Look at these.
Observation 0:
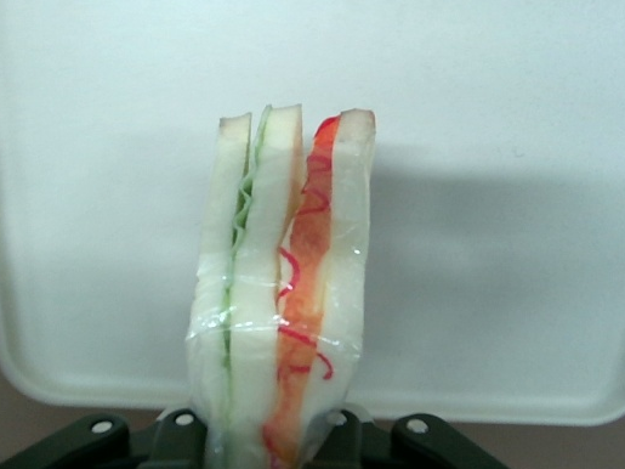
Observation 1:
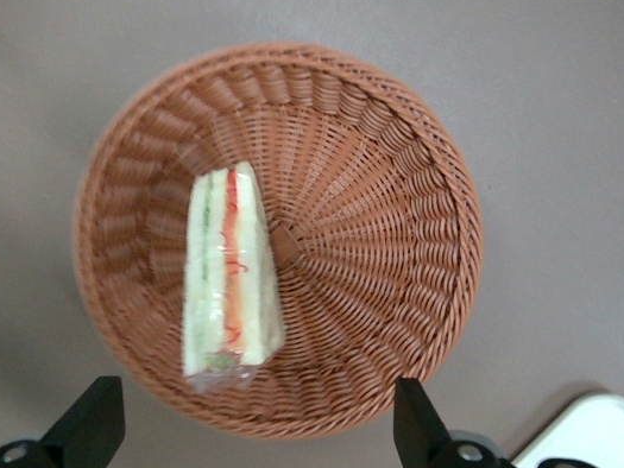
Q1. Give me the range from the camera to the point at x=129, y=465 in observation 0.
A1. 10.5 cm

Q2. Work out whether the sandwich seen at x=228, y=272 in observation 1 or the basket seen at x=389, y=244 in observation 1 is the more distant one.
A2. The basket

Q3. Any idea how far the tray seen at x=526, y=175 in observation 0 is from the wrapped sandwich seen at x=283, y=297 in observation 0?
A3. 18.7 cm

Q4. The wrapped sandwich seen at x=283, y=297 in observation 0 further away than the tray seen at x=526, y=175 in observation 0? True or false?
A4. False

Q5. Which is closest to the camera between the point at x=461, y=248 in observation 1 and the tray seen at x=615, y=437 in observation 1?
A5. The point at x=461, y=248 in observation 1

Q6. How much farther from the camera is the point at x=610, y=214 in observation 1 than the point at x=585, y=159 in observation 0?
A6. 13.3 cm

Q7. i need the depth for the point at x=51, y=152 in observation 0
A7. 24.2 cm

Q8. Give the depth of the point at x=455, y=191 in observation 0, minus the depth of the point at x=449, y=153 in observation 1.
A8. -6.4 cm

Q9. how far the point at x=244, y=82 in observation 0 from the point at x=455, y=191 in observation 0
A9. 12.3 cm

